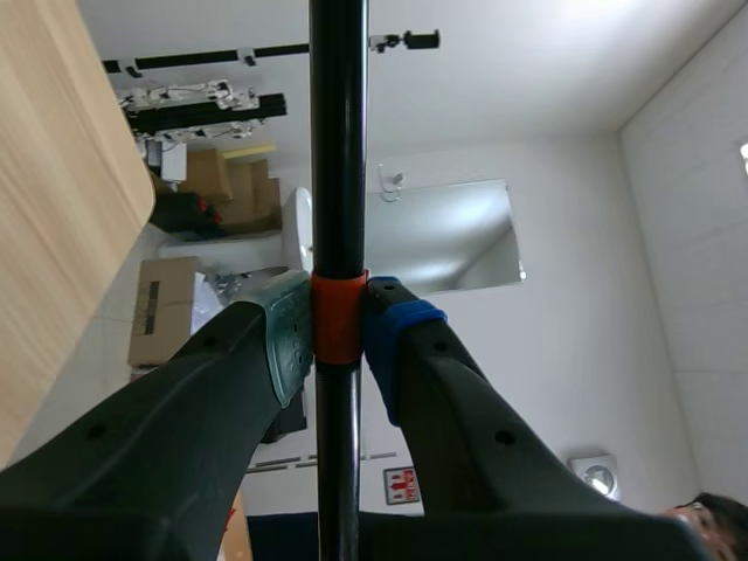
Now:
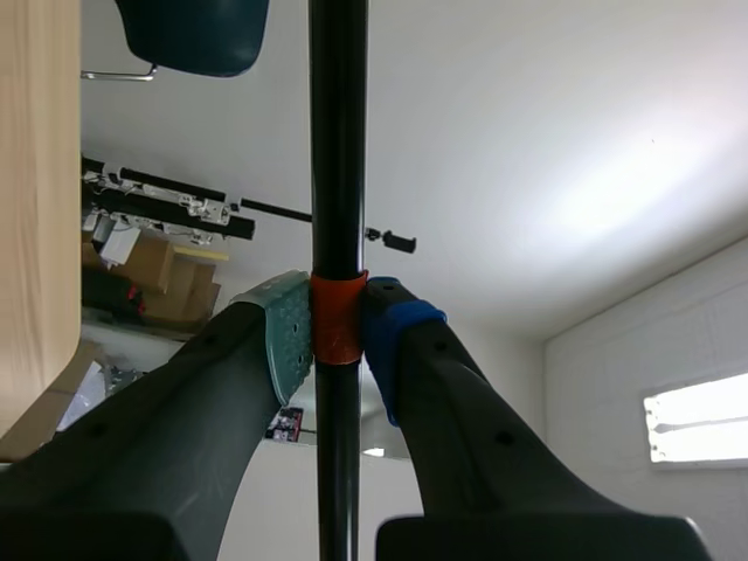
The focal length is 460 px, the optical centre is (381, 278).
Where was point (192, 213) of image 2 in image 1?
[222, 105]
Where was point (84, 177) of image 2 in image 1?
[118, 101]
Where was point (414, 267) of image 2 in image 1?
[456, 92]
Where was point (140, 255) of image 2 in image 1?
[196, 168]
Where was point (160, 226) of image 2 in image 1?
[201, 132]
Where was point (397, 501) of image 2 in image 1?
[503, 324]
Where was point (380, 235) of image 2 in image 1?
[400, 38]
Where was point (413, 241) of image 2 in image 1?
[435, 34]
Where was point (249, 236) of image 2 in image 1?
[284, 111]
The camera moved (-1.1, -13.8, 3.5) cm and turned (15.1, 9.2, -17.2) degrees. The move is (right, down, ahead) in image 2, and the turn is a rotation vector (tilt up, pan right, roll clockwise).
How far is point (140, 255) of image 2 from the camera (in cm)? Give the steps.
In image 1: (196, 168)
Lens distortion: small
With the camera's turn undone = (196, 168) rotated by (-15.1, -9.2, 17.2) degrees = (140, 224)
Parallax in y = 224 − 255 = -31 px
Pixels from centre = 224 − 278 = -54 px
Depth = (focal length × move down − pixels from centre × move ahead) ÷ parallax = (460 × (-13.8) − (-54) × 3.5) ÷ (-31) = (-6348 − (-189)) ÷ (-31) = -6159 ÷ (-31) = 198.7 cm
